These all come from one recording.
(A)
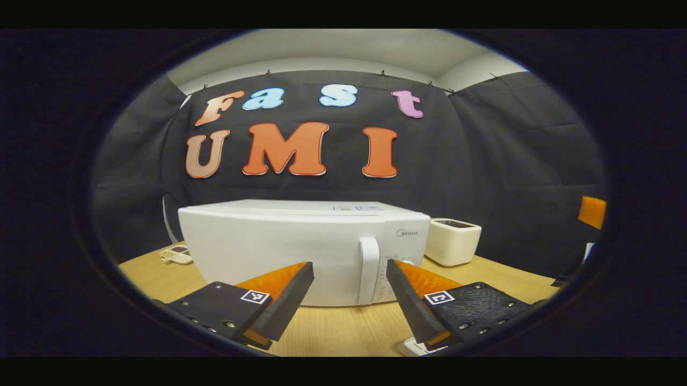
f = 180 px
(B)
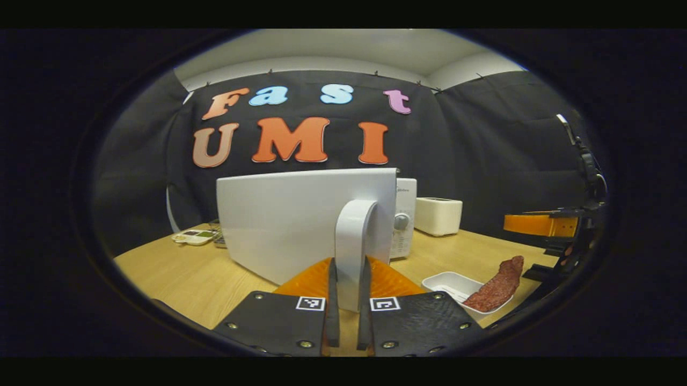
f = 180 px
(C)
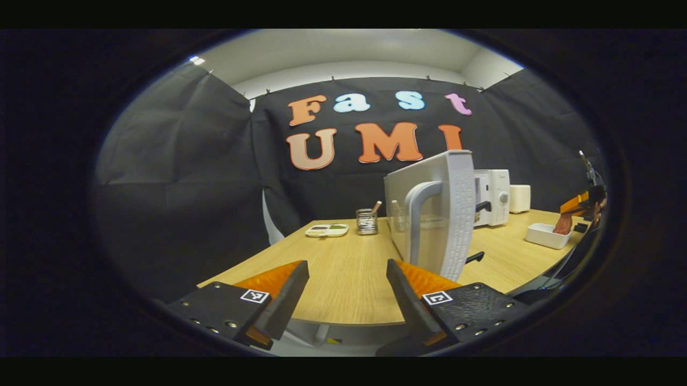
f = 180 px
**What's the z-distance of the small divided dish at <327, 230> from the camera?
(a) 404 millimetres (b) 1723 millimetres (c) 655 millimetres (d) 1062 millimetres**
(c) 655 millimetres

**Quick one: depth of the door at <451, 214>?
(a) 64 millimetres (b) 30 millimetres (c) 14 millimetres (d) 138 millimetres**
(d) 138 millimetres

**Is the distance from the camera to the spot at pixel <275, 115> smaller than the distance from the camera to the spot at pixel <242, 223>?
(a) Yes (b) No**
(b) No

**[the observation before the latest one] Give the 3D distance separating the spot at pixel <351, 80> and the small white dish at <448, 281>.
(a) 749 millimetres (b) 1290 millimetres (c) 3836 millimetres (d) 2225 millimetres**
(b) 1290 millimetres

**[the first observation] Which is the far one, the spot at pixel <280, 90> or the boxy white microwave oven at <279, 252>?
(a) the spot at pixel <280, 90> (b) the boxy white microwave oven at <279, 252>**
(a) the spot at pixel <280, 90>

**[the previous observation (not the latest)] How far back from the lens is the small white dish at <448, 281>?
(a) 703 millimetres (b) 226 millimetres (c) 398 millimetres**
(b) 226 millimetres

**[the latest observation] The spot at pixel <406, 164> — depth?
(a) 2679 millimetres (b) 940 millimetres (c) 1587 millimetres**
(b) 940 millimetres

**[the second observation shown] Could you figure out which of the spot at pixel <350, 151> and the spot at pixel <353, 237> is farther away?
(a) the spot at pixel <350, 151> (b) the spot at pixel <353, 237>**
(a) the spot at pixel <350, 151>

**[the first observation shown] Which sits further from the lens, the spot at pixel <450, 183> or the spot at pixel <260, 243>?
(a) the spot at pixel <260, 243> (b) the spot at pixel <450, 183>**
(b) the spot at pixel <450, 183>

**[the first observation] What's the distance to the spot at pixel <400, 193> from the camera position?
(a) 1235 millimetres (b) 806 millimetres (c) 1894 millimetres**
(b) 806 millimetres

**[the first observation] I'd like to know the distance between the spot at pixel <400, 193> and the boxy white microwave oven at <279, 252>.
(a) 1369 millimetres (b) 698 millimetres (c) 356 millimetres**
(b) 698 millimetres

